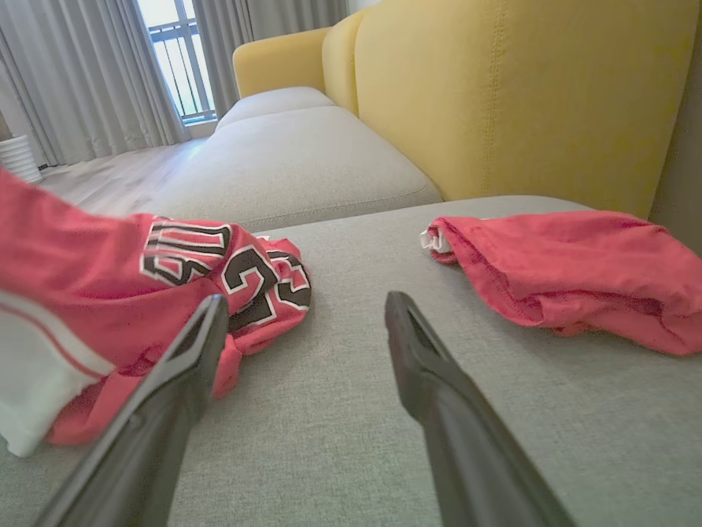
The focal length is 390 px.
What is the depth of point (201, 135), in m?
3.672
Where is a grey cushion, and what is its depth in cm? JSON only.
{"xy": [659, 435], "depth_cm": 18.2}
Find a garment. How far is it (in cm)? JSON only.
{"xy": [57, 291], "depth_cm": 20.8}
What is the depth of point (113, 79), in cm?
340.6
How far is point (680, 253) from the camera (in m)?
0.257
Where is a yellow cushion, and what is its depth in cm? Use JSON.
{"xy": [341, 39], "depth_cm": 165.7}
